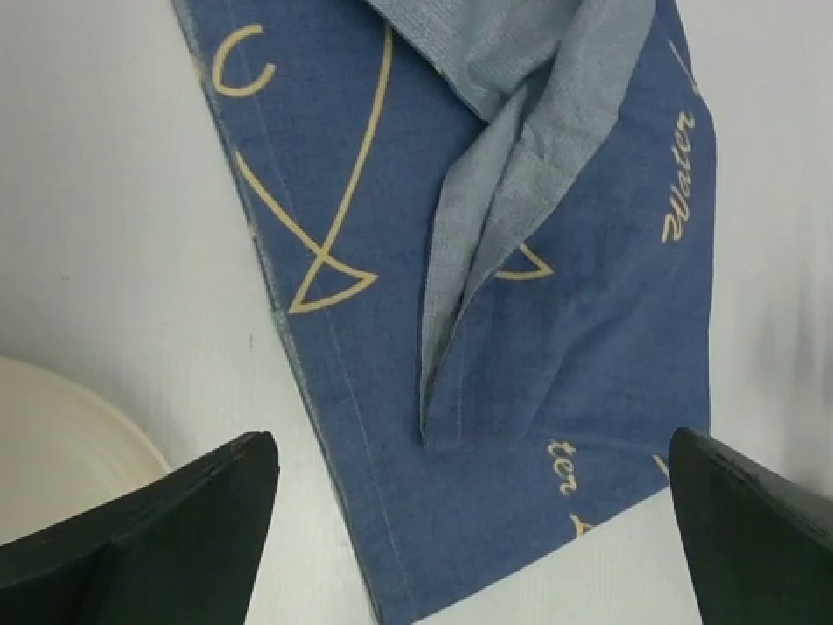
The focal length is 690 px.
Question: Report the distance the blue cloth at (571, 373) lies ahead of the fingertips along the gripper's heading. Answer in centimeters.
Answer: 19.5

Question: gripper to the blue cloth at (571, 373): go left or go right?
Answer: right

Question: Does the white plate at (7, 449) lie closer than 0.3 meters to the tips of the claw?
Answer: Yes

